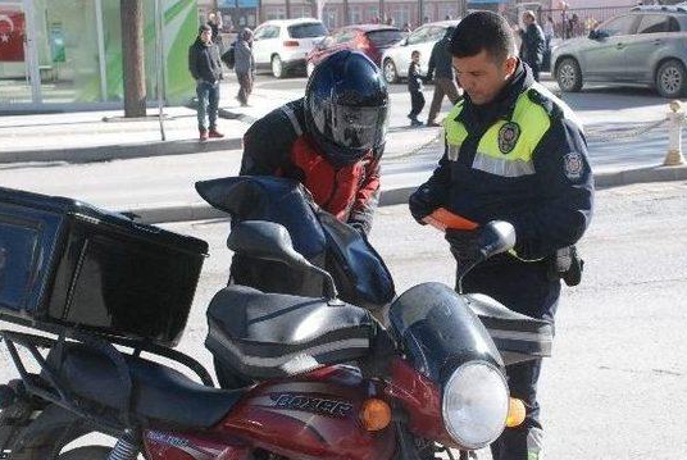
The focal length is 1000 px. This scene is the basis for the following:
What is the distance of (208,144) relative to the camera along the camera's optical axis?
15515mm

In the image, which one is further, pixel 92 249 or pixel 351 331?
pixel 92 249

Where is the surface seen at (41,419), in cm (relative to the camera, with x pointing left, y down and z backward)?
(89, 56, -298)

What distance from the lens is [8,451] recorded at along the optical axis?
3057 millimetres

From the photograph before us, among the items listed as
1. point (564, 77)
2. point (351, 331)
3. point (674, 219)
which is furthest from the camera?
point (564, 77)

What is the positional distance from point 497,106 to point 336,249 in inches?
38.0

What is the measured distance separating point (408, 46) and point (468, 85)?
2335cm

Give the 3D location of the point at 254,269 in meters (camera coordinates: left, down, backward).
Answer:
(0.25, 0.11, -2.82)

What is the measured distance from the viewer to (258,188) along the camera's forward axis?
9.01 feet

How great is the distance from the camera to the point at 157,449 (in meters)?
2.64

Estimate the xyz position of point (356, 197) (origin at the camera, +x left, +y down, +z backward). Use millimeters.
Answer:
(-47, -112, -3484)

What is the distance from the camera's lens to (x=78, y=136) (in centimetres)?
1695

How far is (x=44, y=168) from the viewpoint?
46.6 feet

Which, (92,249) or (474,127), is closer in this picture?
(92,249)

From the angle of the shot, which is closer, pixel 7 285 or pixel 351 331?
pixel 351 331

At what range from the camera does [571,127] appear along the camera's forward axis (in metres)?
3.23

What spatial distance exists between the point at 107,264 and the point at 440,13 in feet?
233

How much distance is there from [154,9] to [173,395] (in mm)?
19326

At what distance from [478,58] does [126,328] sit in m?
1.39

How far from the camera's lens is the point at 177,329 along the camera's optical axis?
10.3 ft

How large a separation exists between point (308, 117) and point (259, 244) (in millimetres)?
970

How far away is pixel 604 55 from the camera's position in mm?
21422

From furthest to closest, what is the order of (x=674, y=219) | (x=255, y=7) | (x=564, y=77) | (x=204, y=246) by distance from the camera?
(x=255, y=7) → (x=564, y=77) → (x=674, y=219) → (x=204, y=246)
